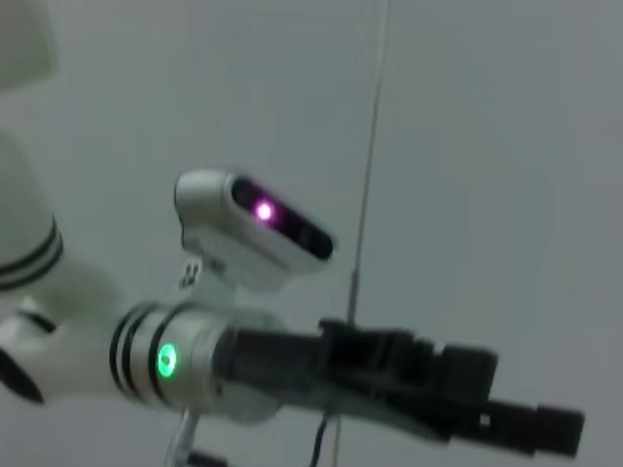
Where along the depth axis is point <520, 155>, counting from the camera, in mm? 726 mm
What's the distance between point <560, 37> and point <544, 141>, in mm? 76 mm
What's the distance between point <371, 94> and point <208, 436>, in mm? 287 mm
What depth does the camera see point <560, 37> at, in mm? 718 mm
Where along the depth axis is point <371, 94>, counting from the camera, in mm? 711 mm
